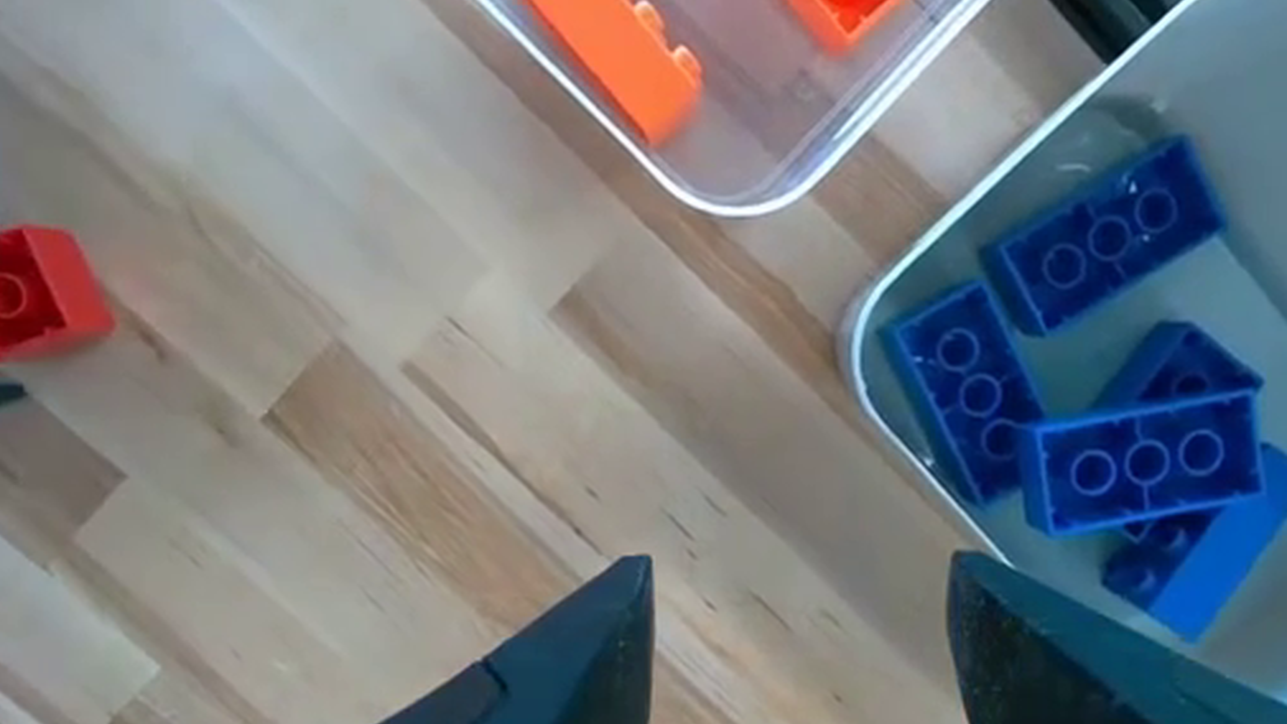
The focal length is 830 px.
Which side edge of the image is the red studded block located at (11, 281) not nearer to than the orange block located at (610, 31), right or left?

Right

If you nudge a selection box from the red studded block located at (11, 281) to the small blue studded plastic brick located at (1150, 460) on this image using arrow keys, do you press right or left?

Right

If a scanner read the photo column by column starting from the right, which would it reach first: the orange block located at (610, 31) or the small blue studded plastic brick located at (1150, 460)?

The small blue studded plastic brick

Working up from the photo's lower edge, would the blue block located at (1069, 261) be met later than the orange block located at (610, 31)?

No

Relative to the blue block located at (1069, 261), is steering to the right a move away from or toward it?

Toward

